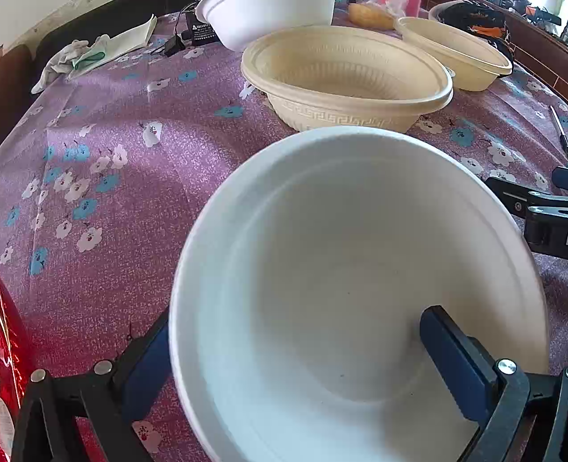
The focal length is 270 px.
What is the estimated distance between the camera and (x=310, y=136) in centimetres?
8.9

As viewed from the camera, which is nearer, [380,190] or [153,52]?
[380,190]

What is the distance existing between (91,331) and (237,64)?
10.31 inches

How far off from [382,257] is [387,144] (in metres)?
0.046

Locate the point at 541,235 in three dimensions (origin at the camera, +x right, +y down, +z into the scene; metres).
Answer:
(0.109, 0.002, 0.078)

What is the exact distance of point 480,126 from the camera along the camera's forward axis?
0.604 feet

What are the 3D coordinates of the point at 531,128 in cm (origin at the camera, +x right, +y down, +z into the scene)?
(26.6, -11.2, 18.9)

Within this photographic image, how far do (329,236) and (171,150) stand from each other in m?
0.118

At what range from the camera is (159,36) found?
363mm

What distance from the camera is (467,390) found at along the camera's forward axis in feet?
0.199

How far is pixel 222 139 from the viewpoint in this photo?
176 millimetres

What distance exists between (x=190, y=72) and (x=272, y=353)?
0.283m

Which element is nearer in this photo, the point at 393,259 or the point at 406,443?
the point at 406,443

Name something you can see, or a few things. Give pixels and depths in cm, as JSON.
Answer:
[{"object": "white foam bowl", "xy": [350, 284], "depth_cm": 10.6}]

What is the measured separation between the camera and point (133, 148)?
0.557ft

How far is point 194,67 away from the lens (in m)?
0.255

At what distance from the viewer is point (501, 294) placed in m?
0.083
